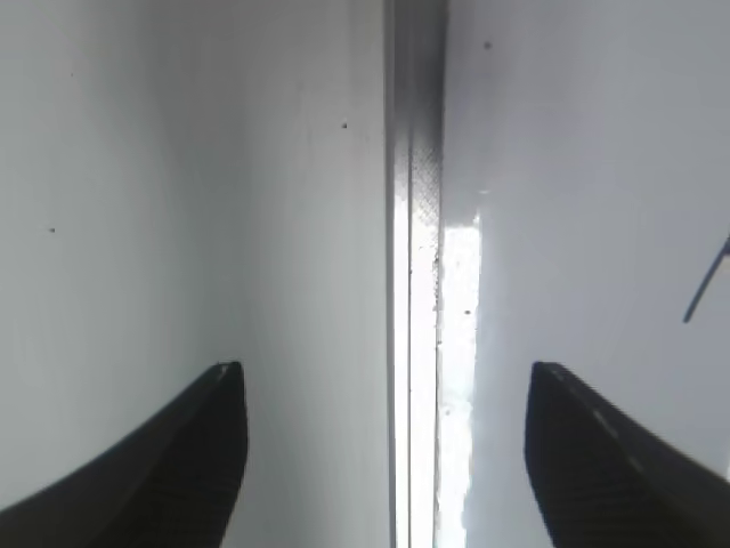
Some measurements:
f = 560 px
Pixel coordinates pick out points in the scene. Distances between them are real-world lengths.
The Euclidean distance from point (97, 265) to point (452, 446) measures 6.3 inches.
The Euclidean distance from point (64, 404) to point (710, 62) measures 10.8 inches.
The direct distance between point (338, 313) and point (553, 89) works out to 4.4 inches.
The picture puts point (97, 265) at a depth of 8.5 inches.
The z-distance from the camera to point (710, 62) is 7.3 inches.
